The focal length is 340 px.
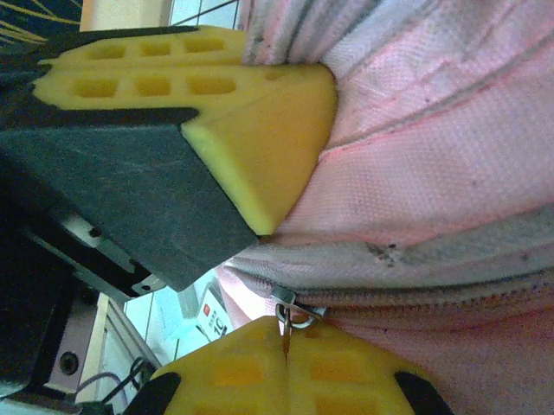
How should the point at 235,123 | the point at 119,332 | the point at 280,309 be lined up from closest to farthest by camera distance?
the point at 235,123 → the point at 280,309 → the point at 119,332

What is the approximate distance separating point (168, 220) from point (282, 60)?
0.141 ft

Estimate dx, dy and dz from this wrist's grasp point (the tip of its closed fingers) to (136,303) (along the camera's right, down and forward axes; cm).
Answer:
(-24.1, 12.3, 48.5)

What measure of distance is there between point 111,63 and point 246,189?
44 millimetres

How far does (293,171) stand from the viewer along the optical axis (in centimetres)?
7.9

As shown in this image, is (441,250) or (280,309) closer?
(441,250)

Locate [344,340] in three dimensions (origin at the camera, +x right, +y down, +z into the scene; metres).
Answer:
(0.015, 0.029, 0.076)

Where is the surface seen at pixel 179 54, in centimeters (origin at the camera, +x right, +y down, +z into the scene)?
(-2.3, -3.7, 8.0)

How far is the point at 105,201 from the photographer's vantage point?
0.226ft

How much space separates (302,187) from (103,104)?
0.05 meters

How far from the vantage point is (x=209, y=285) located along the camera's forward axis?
40.0cm

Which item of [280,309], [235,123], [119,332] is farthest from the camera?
[119,332]

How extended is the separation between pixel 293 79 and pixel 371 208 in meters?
0.03

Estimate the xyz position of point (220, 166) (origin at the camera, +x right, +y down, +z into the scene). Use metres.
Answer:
(-0.011, -0.009, 0.067)

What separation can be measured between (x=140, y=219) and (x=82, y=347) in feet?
0.15

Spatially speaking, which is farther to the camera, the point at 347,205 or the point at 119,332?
the point at 119,332

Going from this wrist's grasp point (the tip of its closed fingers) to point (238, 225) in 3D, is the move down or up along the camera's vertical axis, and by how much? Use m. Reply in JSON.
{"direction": "up", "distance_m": 0.031}

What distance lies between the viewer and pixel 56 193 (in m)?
0.07

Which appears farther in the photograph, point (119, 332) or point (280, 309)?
point (119, 332)

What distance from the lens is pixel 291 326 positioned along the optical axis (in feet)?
0.27

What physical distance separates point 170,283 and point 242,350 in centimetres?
3.2

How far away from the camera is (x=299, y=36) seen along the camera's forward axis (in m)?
0.07

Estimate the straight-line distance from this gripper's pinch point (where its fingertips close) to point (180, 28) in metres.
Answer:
0.09

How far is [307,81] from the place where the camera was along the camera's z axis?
73 millimetres

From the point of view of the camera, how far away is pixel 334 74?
0.07 meters

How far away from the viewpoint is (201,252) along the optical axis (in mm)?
85

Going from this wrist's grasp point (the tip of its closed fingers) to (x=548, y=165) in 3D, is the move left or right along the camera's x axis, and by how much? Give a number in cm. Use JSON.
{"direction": "right", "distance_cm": 3.7}
